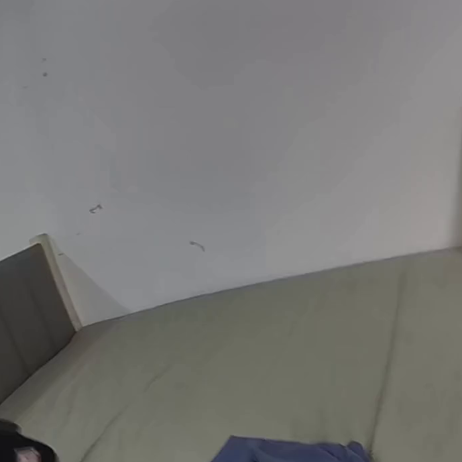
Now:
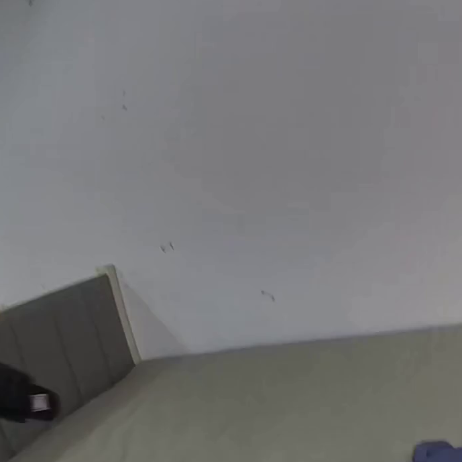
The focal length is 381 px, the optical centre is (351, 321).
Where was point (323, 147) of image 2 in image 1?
[241, 95]
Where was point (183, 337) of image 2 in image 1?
[120, 299]
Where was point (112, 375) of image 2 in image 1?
[55, 345]
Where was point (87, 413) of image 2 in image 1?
[33, 384]
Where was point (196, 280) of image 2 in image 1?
[126, 240]
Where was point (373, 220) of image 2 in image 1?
[295, 163]
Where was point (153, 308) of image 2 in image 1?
[88, 273]
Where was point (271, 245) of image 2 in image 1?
[196, 196]
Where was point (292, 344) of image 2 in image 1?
[225, 293]
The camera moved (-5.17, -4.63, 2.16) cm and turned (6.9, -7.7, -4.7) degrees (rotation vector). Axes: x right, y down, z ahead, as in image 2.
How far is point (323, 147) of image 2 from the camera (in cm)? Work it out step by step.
In image 1: (241, 95)
Lens distortion: too large to triangulate
Estimated depth ≈ 105.1 cm
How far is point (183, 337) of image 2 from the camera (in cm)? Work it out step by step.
In image 1: (120, 299)
Lens distortion: too large to triangulate
Estimated depth ≈ 129.5 cm
